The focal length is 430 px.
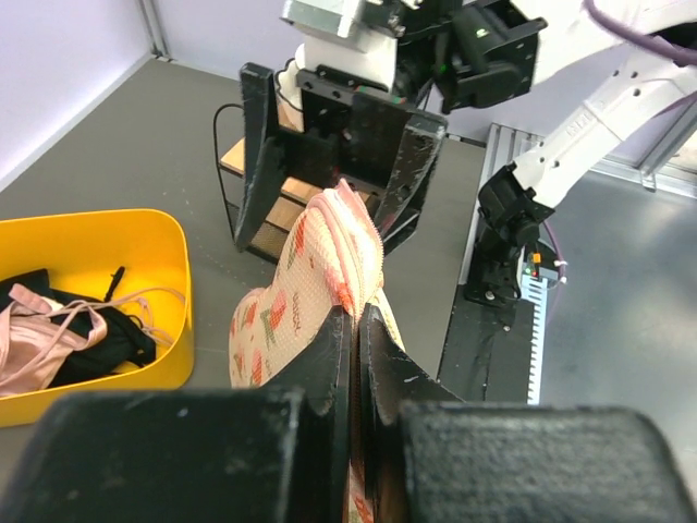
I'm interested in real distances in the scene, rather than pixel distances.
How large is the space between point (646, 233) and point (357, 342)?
76.8 cm

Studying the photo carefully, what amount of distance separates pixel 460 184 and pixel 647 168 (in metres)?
0.36

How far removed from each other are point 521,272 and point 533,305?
2.24 inches

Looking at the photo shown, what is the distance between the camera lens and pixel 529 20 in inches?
12.32

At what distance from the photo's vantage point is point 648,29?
346 mm

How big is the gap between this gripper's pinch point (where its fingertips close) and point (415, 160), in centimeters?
13.5

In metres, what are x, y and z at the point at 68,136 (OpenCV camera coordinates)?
(-0.494, -0.217, 0.727)

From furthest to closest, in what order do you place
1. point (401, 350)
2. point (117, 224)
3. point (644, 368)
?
point (644, 368) > point (117, 224) > point (401, 350)

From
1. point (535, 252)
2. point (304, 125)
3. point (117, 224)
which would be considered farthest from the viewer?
point (535, 252)

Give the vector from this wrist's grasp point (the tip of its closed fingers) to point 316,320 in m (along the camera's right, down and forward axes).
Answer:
(-0.015, 0.003, 0.009)

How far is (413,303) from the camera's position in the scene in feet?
1.96

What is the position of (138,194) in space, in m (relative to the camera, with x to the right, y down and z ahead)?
(-0.340, -0.107, 0.667)

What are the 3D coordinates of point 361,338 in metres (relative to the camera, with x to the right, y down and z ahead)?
(0.002, 0.020, 0.113)

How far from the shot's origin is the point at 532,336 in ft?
1.90

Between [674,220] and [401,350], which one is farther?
[674,220]

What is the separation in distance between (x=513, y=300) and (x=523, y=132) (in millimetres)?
398

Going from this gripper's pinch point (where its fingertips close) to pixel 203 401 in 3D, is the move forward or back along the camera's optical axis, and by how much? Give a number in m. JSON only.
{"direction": "back", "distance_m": 0.115}

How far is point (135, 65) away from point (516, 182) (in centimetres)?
78.7

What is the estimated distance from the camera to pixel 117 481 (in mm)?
30

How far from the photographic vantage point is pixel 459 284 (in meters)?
0.62

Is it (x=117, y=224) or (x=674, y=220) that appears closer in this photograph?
(x=117, y=224)

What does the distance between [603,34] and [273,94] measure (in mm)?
274

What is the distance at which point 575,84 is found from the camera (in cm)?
73.6

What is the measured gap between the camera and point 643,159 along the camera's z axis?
779mm

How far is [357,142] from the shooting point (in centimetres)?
28.3

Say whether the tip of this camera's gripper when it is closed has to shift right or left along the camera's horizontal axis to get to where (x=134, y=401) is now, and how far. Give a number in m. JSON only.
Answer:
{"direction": "left", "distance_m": 0.019}

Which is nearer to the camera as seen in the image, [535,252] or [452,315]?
[452,315]
